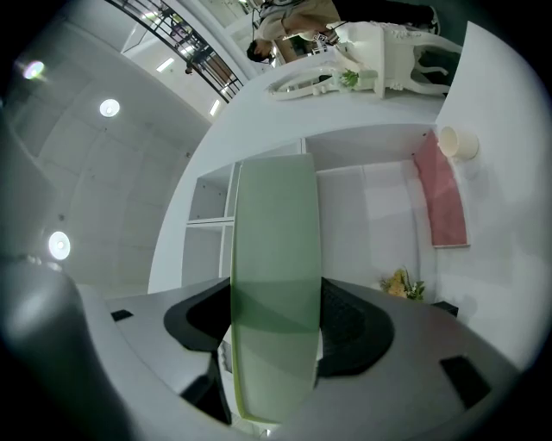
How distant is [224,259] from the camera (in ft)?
1.532

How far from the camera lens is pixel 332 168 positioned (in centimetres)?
59.1

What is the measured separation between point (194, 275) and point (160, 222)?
416.1cm

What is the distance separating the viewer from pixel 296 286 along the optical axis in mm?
78

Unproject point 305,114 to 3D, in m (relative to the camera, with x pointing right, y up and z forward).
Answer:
(0.195, 0.676, 0.730)

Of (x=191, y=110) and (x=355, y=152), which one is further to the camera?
(x=191, y=110)

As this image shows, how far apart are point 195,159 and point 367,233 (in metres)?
1.742

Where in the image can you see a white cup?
(456,141)

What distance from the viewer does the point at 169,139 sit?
132.84 inches

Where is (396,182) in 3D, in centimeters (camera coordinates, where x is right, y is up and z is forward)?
(53.4, 15.2, 45.0)

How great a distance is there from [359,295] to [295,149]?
508mm

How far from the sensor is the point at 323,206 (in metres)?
0.587

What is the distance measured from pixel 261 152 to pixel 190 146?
5.186 metres

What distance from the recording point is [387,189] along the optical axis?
18.32 inches

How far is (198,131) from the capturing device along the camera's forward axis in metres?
3.700

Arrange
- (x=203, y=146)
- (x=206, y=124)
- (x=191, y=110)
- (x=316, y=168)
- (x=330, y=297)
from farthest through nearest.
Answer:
(x=206, y=124) > (x=191, y=110) > (x=203, y=146) > (x=316, y=168) > (x=330, y=297)

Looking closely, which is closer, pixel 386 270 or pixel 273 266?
pixel 273 266

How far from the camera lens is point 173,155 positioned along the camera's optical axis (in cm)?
375.0
